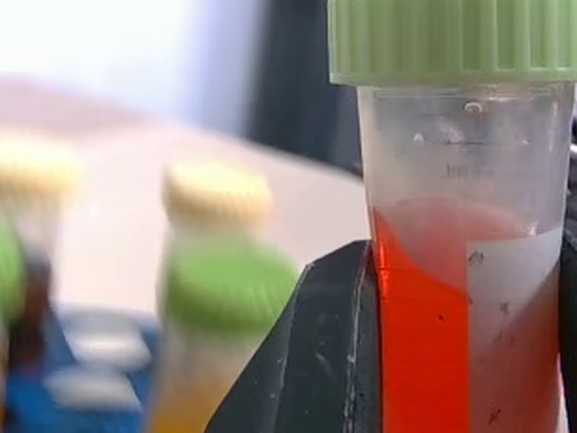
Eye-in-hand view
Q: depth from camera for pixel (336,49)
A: 3.4 in
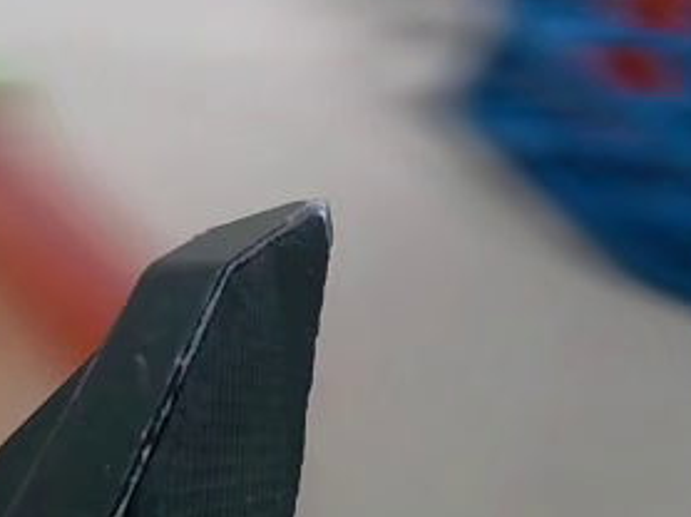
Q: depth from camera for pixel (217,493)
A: 2.9 in
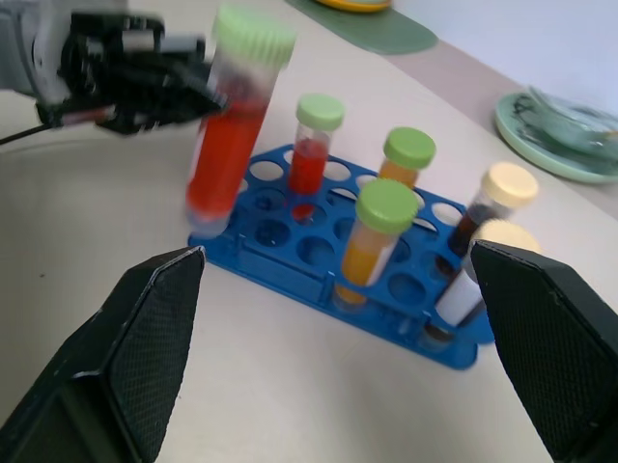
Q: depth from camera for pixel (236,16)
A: 6.1 in
